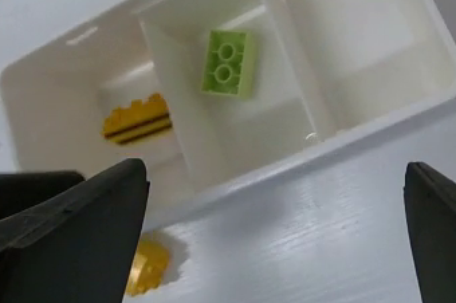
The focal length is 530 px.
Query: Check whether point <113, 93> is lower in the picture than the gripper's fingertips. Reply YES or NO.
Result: NO.
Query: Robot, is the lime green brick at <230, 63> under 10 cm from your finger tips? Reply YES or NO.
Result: NO
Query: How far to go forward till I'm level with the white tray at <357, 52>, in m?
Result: Around 0.190 m to go.
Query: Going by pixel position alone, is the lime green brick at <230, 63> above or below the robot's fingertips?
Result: The lime green brick at <230, 63> appears above the robot's fingertips in the picture.
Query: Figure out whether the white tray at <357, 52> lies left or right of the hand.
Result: Right, no doubt.
